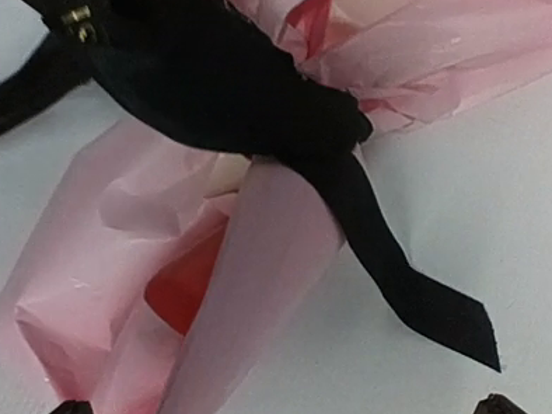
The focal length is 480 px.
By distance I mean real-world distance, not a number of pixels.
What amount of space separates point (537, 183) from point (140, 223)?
0.189 m

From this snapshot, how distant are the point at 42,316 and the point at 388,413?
14.5cm

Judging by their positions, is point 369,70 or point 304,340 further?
point 304,340

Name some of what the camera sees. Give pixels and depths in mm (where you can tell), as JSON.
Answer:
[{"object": "bouquet", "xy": [266, 257]}, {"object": "ribbon", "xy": [224, 82], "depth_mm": 141}]

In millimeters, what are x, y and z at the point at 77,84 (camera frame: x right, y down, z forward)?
(-99, -60, 222)

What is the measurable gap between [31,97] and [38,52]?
0.089ft

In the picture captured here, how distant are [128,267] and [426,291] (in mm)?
128

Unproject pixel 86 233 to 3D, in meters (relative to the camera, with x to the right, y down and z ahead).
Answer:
(-0.062, 0.009, 0.150)

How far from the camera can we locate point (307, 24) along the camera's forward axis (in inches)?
6.54

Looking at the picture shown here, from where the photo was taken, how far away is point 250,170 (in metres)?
0.154

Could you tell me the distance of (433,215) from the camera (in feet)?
0.702

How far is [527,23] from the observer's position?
0.158 metres

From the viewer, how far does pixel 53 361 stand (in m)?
0.153

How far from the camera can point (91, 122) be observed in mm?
219

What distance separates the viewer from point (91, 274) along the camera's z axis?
0.151 m

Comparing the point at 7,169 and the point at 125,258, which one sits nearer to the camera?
the point at 125,258

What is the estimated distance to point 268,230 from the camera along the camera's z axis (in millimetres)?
146

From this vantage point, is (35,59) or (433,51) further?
(35,59)
